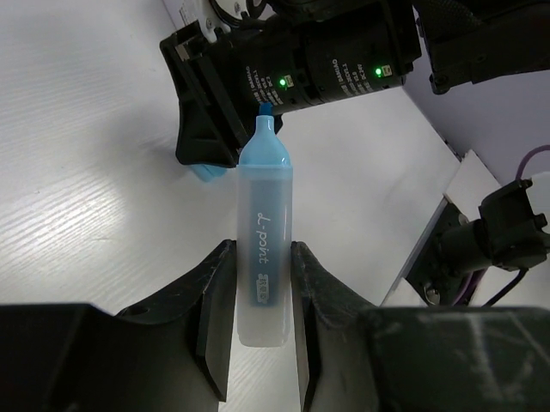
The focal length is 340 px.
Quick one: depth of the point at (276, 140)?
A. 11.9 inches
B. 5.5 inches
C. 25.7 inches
B.
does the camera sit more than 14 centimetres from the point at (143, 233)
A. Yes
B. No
A.
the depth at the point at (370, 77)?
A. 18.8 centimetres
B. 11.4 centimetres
A.
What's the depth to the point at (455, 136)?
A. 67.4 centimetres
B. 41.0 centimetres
A.
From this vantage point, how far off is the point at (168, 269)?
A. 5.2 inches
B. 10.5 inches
B.
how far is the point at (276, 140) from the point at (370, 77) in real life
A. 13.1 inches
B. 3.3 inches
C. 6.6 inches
B.
